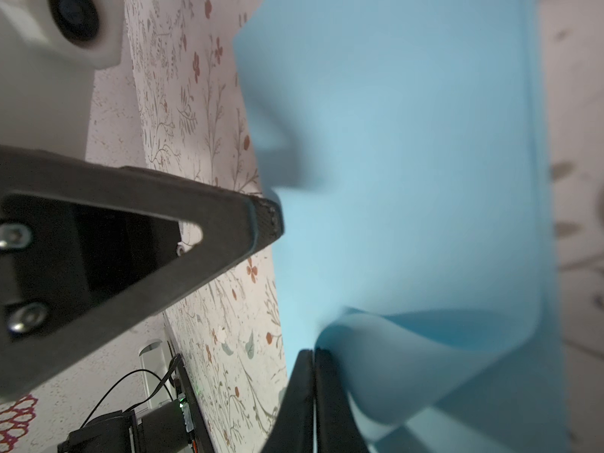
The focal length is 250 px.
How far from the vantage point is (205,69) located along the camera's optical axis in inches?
6.40

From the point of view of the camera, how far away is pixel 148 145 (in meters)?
0.435

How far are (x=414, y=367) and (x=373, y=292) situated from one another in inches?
0.80

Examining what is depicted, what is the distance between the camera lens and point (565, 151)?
3.6 cm

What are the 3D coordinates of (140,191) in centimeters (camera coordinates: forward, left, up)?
(7.4, 4.5, 0.9)

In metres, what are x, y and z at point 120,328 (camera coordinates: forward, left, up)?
(0.075, 0.051, -0.027)

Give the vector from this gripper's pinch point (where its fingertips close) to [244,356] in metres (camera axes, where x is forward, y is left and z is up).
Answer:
(0.084, 0.043, -0.036)

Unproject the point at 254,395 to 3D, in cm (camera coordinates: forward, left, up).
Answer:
(17.4, 3.1, -10.6)

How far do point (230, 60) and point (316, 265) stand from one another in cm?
10.8

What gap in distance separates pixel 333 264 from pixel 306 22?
7.3 centimetres

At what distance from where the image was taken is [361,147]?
2.68 inches

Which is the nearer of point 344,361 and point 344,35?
point 344,35

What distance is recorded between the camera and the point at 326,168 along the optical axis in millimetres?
81

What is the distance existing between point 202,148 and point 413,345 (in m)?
0.183

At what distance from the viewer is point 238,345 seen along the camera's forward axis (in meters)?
0.186

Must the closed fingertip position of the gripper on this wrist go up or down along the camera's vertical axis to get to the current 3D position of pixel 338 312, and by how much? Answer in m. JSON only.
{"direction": "up", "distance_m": 0.020}

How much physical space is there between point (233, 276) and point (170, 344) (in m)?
0.515

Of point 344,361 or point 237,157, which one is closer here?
point 344,361

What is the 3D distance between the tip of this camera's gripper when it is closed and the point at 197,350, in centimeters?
27.7

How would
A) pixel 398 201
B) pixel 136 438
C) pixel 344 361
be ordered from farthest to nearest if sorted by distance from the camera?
1. pixel 136 438
2. pixel 344 361
3. pixel 398 201

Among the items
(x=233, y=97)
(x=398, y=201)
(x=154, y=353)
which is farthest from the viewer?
(x=154, y=353)

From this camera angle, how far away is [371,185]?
2.67 inches

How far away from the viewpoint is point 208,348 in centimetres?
27.4

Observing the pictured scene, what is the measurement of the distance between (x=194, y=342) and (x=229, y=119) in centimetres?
29.5

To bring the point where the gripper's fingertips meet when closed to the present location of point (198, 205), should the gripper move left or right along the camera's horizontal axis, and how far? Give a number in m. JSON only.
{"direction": "left", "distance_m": 0.034}

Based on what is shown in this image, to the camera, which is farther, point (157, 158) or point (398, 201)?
point (157, 158)

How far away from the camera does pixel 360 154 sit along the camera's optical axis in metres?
0.069
